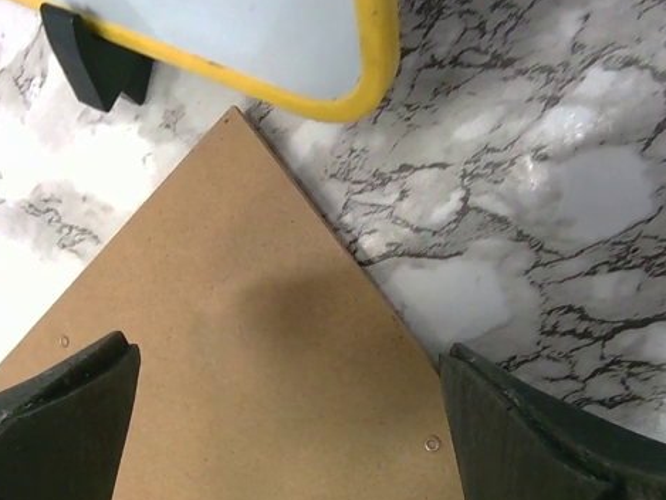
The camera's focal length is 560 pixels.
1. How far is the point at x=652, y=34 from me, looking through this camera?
around 5.0in
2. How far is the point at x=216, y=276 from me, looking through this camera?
around 7.2in
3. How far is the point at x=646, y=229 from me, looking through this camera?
around 5.2in
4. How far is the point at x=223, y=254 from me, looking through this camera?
around 7.1in
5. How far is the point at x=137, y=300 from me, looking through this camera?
around 7.7in
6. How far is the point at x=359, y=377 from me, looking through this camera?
around 6.5in
